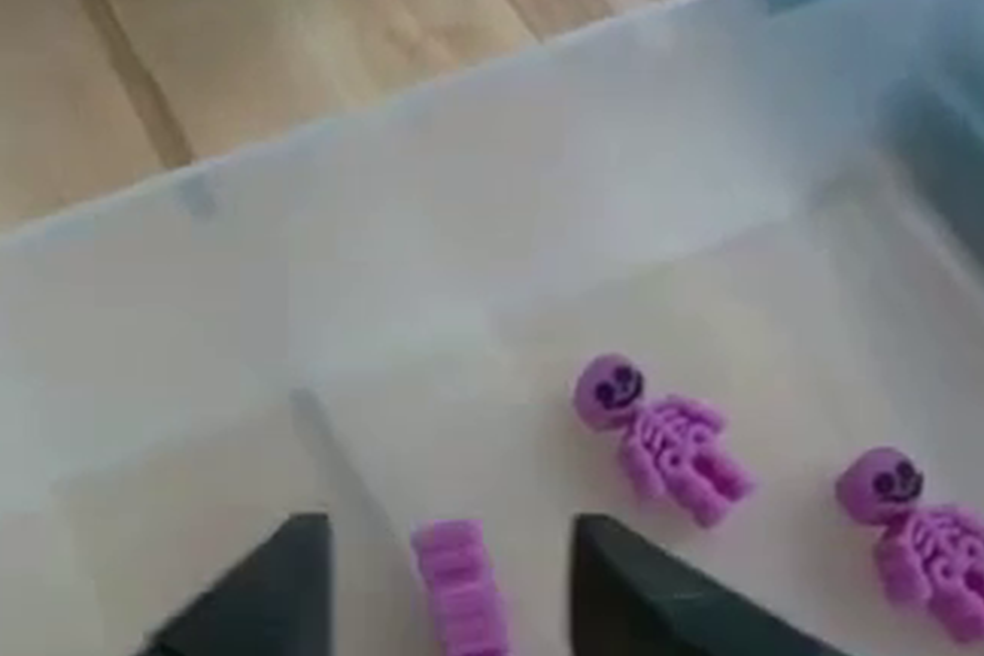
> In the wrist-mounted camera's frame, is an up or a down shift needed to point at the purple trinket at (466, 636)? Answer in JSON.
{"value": "down"}
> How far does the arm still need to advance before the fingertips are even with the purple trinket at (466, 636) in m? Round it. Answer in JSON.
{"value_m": 0.04}
